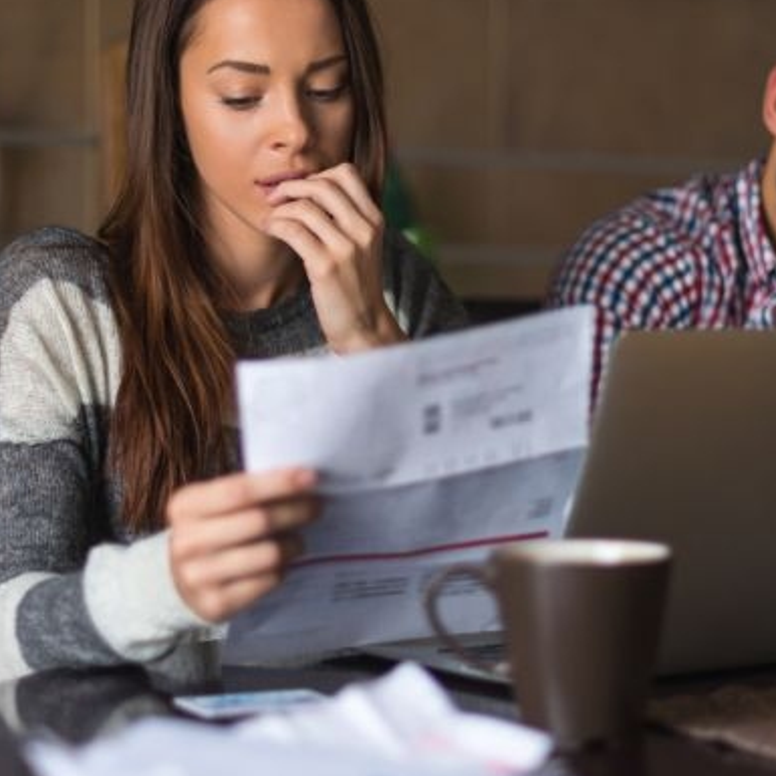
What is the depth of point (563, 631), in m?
0.940
